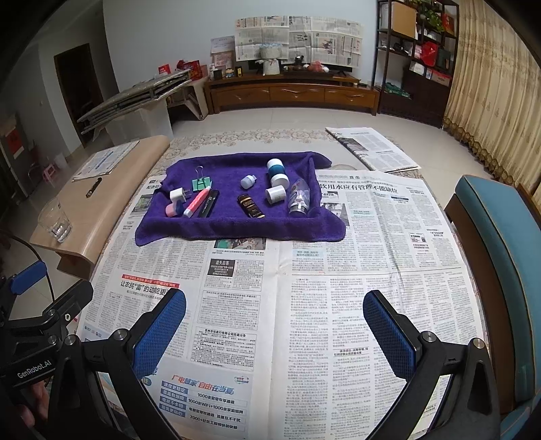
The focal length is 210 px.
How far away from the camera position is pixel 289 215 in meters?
0.35

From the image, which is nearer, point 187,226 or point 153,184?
point 187,226

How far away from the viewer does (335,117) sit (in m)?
1.74

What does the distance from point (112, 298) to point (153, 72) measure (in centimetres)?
280.2

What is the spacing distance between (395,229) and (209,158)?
1.450ft

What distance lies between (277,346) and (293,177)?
339 millimetres

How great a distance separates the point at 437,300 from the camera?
0.829 ft

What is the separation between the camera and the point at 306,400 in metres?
0.19

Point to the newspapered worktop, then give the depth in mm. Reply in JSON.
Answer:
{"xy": [304, 305], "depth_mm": 277}

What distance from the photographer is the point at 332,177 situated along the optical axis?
452mm

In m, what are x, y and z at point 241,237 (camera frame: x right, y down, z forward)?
(-0.056, 0.011, 0.353)

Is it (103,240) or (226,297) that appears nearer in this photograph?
(226,297)

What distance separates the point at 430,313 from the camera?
24.2 cm

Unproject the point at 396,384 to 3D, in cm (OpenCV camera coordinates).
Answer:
(16.4, 20.6, 18.7)

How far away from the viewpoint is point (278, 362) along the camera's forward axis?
22.8 centimetres

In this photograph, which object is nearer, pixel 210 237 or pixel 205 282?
pixel 205 282

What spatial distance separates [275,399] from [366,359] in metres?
0.13

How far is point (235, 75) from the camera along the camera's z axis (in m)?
1.68
